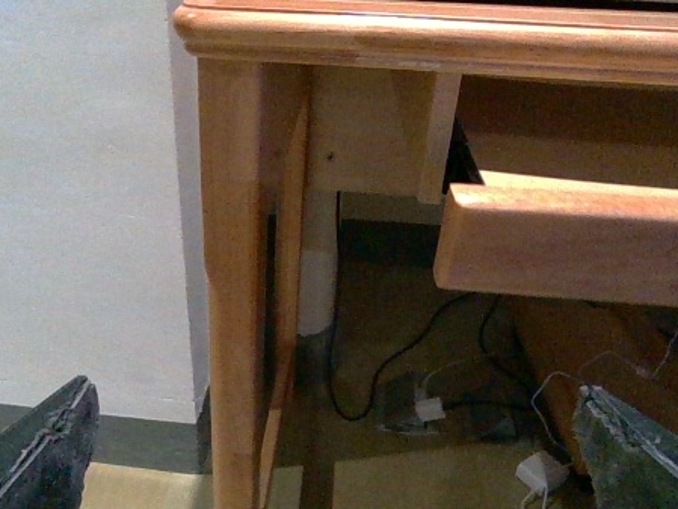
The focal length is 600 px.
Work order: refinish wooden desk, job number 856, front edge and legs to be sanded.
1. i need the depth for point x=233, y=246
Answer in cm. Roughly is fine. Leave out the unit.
39
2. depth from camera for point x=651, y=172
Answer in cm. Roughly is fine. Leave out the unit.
36
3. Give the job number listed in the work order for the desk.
Job number 856
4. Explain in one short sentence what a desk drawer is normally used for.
It is normally used for storing small items such as stationery and papers.
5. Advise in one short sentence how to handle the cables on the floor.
Move them gently without yanking, and keep them from getting snagged or pinched.
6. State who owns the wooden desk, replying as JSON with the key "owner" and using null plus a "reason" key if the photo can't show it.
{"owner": null, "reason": "The photo does not show who owns the desk."}
